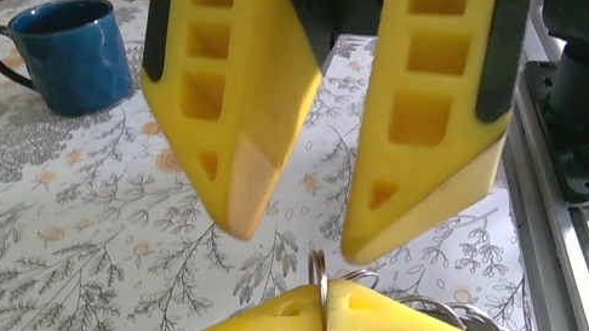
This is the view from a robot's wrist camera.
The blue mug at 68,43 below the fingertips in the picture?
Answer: No.
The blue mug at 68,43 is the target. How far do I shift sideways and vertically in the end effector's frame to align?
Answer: You'd move 21.2 centimetres left and 3.1 centimetres down.
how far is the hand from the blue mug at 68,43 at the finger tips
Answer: Looks like 38.4 centimetres.
